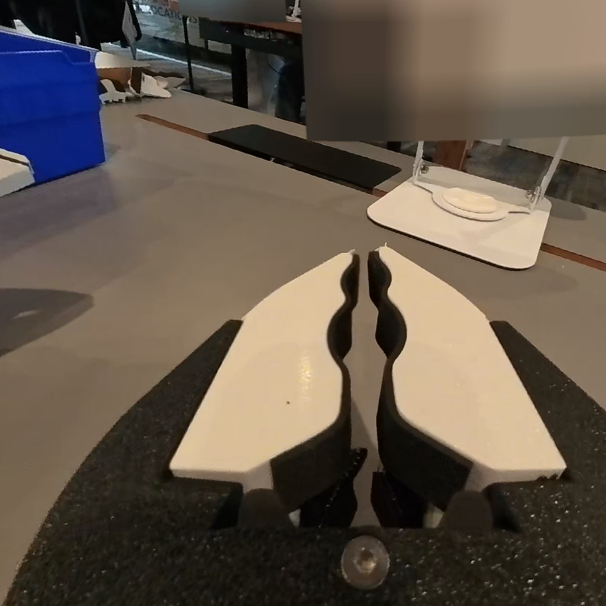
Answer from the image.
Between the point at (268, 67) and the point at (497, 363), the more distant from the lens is the point at (268, 67).
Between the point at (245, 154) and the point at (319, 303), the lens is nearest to the point at (319, 303).
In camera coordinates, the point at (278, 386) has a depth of 79 millimeters.
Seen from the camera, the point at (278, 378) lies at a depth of 81 millimeters.
